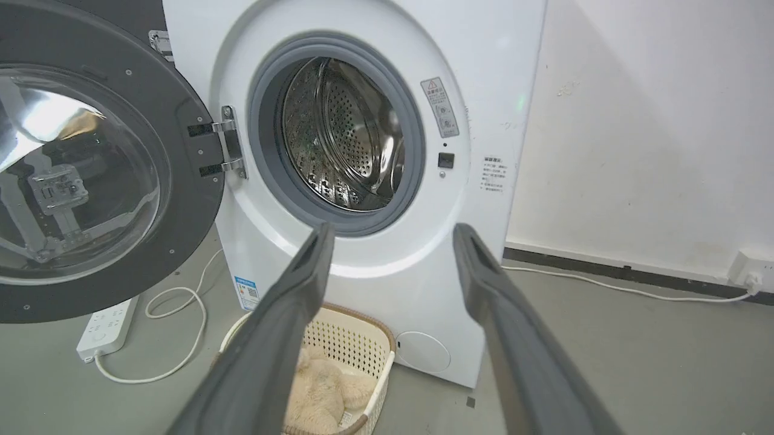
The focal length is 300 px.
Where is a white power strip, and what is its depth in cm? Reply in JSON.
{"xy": [103, 337], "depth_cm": 70.3}
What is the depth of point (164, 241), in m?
0.52
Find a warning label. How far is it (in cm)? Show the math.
Location: (433, 89)
Opposite edges: (430, 79), (451, 135)
Size in the image = √((451 − 430)² + (135 − 79)²) = 60 px
Actual size ≈ 7.9 cm
Depth = focal length × actual size ÷ size in the image = 300 × 7.9 ÷ 60 = 39.5 cm
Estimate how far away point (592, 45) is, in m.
0.70
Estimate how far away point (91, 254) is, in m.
0.45
